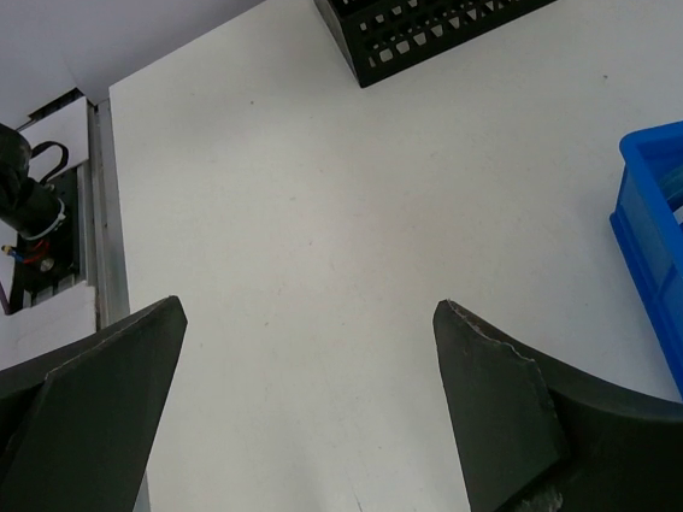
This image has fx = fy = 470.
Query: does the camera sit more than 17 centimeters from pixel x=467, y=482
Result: no
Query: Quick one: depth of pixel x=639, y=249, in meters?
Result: 0.335 meters
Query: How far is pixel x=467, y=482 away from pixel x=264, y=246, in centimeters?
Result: 37.9 centimeters
